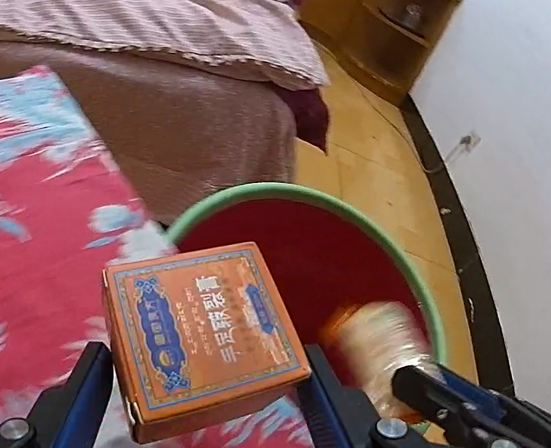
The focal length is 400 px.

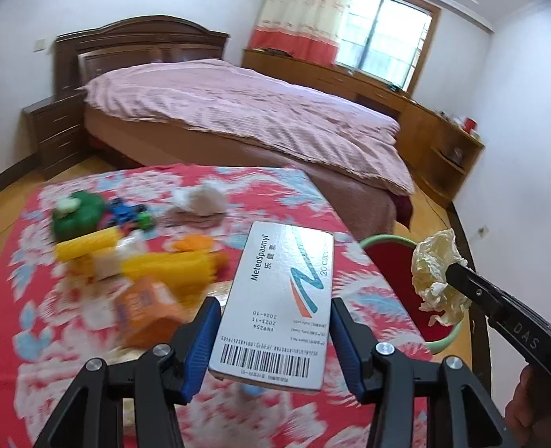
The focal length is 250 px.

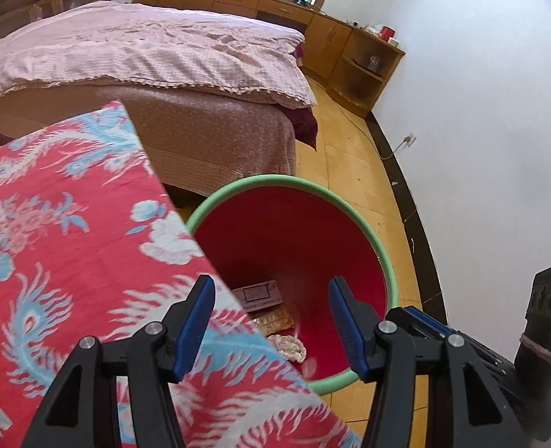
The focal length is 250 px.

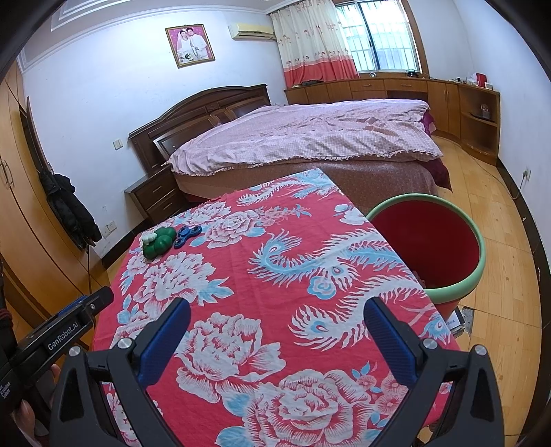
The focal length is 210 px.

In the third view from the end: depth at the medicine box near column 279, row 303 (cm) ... 10.6
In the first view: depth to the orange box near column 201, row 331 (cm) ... 10.3
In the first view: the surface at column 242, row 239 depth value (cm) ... 36.1
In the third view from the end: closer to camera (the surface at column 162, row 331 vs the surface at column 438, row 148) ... surface at column 162, row 331
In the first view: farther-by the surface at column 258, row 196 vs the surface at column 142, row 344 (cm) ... 25.1
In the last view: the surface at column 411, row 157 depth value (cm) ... 60.1
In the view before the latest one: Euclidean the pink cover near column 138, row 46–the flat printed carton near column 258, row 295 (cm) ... 81.3
